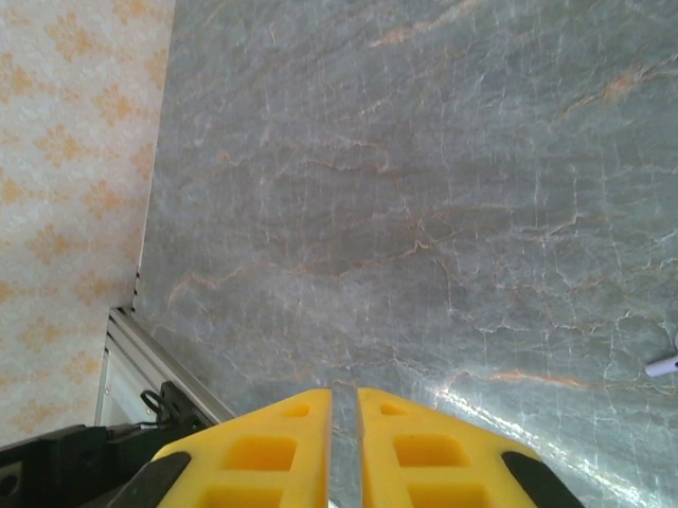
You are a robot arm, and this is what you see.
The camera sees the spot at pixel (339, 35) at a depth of 14 inches.
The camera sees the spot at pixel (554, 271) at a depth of 10 inches.
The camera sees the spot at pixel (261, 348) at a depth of 17 inches.
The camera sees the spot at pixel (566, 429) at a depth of 9 inches.
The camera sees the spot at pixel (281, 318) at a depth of 16 inches.
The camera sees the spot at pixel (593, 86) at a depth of 9 inches.
